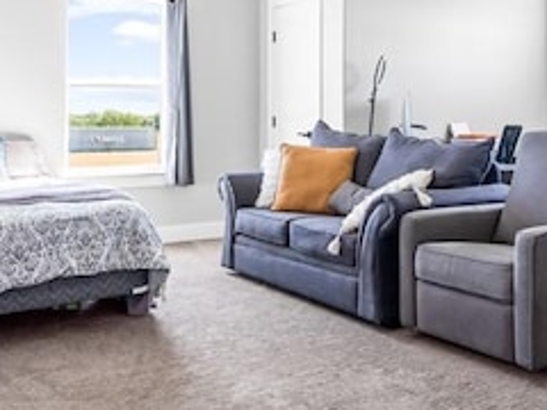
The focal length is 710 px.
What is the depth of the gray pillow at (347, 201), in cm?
423.4
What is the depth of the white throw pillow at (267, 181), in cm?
458.6
